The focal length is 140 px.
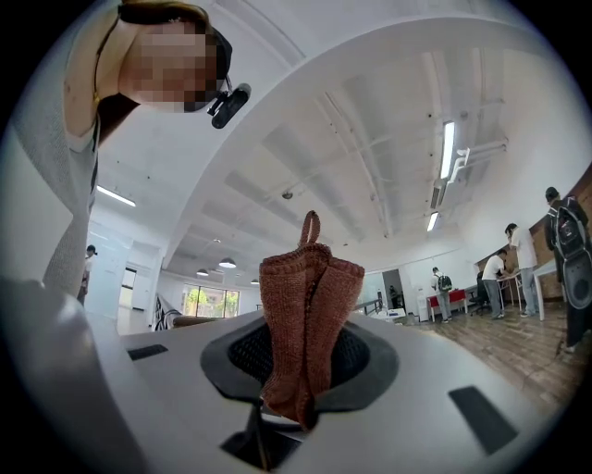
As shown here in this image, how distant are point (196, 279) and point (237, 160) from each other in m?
7.946

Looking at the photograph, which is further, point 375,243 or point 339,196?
point 375,243

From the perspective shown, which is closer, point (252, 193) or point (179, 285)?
point (252, 193)

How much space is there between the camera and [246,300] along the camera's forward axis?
7.903m

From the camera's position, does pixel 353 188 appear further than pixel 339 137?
Yes

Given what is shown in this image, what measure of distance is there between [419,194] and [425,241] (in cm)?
241.0

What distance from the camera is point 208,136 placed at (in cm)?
209.1

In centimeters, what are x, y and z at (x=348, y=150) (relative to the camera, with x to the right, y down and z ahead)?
(93.0, -169.6, 231.8)

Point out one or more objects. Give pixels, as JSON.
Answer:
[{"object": "rust-brown knitted cloth", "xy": [305, 323]}]

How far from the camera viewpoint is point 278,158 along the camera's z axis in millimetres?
2627

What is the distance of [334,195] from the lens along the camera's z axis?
3.567m

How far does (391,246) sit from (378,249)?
22.81 inches

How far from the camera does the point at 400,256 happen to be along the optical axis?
16.501ft

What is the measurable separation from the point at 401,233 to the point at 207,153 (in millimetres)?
7102

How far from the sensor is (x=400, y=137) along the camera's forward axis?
75.10 inches

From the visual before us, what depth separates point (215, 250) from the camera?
636.4cm

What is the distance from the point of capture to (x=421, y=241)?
4.552m

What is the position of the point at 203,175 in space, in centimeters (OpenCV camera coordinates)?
(-99.9, -66.7, 121.0)
